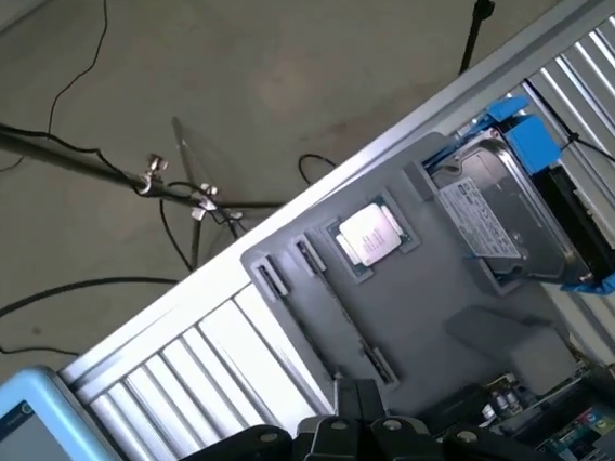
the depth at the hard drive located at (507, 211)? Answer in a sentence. The camera is separated from the hard drive located at (507, 211) by 25 centimeters.
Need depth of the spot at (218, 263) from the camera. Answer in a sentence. The camera's distance to the spot at (218, 263) comes out to 38 centimeters.
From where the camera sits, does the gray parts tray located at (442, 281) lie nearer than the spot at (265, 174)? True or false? true
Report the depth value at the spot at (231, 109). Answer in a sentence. Looking through the camera, the spot at (231, 109) is about 125 centimeters away.
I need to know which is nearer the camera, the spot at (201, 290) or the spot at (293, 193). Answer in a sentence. For the spot at (201, 290) versus the spot at (293, 193), closer to the camera is the spot at (201, 290).
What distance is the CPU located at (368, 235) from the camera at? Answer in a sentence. The scene depth at the CPU located at (368, 235) is 35 centimeters.
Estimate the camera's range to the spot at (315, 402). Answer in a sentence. Measured from the camera, the spot at (315, 402) is 37 centimeters away.
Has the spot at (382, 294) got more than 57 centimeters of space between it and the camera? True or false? false
